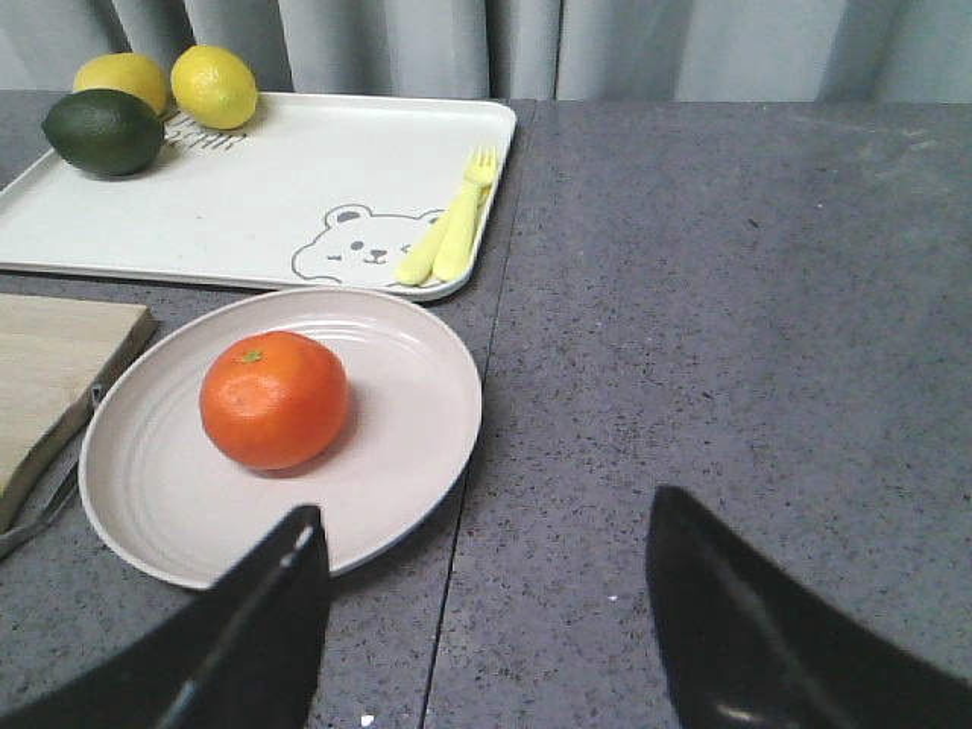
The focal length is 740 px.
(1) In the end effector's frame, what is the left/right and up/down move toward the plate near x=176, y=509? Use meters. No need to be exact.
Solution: 0.15 m to the left, 0.13 m down
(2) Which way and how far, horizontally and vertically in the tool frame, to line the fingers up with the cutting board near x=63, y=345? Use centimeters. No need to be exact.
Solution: 25 cm to the left, 8 cm down
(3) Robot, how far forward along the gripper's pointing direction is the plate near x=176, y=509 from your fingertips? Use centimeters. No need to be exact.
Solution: 21 cm
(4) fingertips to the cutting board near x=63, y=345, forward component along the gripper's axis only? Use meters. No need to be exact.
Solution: 0.32 m
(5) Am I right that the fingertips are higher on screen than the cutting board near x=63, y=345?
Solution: no
